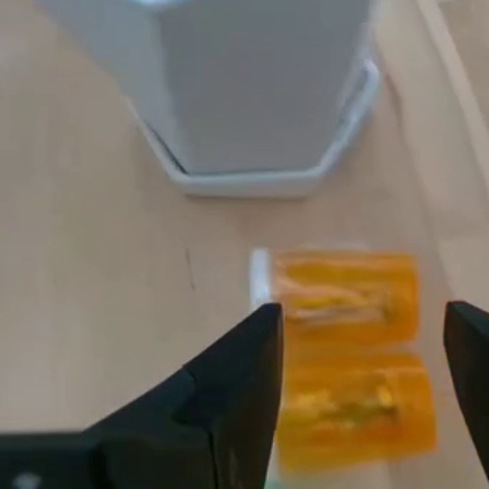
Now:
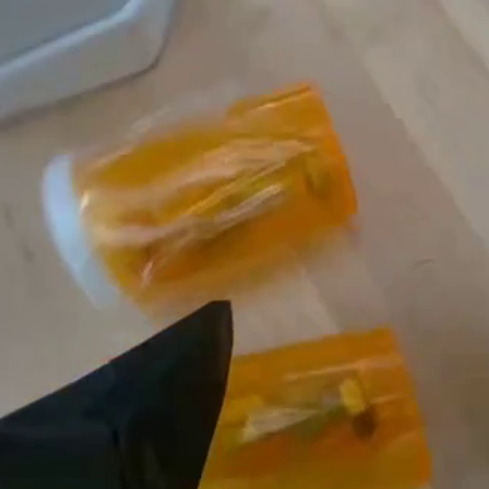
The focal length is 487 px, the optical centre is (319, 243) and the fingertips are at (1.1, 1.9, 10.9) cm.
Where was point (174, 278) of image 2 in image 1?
[311, 339]
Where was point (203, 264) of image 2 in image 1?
[327, 337]
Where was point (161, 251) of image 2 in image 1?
[306, 323]
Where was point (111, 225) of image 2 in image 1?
[284, 300]
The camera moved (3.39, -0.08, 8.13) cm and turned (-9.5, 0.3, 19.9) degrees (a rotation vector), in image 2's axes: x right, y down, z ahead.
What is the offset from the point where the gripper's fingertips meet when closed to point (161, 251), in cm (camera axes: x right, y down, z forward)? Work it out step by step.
In image 1: (306, 323)
Lens distortion: small
Corrected for the turn = (306, 323) rotated by (9.5, -0.3, -19.9) degrees = (318, 243)
Shift in x = 318 - 161 = 157 px
Pixels from centre = 318 - 319 = -1 px
Depth = (focal length * move right - pixels from centre * move ahead) / shift = (487 * 3.39 - (-1) * 8.13) / 157 = (1650.93 - (-8.13)) / 157 = 1659.06 / 157 = 10.6 cm
Right of the camera = (x - centre x) * depth / focal length = (161 - 319) * 10.6 / 487 = -3.4 cm
Down from the camera = (y - centre y) * depth / focal length = (251 - 243) * 10.6 / 487 = 0.2 cm
Offset = (right, down, depth) - fingertips = (-3.4, 0.2, 10.6) - (1.1, 1.9, 10.9) = (-4.5, -1.7, -0.3) cm
Would the fingertips close on that exact spot? maybe
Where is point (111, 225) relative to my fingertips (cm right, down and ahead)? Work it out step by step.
In image 1: (284, 300)
Lens distortion: small
Corrected for the turn = (284, 300) rotated by (9.5, -0.3, -19.9) degrees = (289, 229)
Shift in x = 289 - 111 = 178 px
Pixels from centre = 289 - 319 = -30 px
Depth = (focal length * move right - pixels from centre * move ahead) / shift = (487 * 3.39 - (-30) * 8.13) / 178 = (1650.93 - (-243.9)) / 178 = 1894.83 / 178 = 10.6 cm
Right of the camera = (x - centre x) * depth / focal length = (111 - 319) * 10.6 / 487 = -4.5 cm
Down from the camera = (y - centre y) * depth / focal length = (225 - 243) * 10.6 / 487 = -0.4 cm
Offset = (right, down, depth) - fingertips = (-4.5, -0.4, 10.6) - (1.1, 1.9, 10.9) = (-5.6, -2.3, -0.3) cm
Would the fingertips close on that exact spot? no
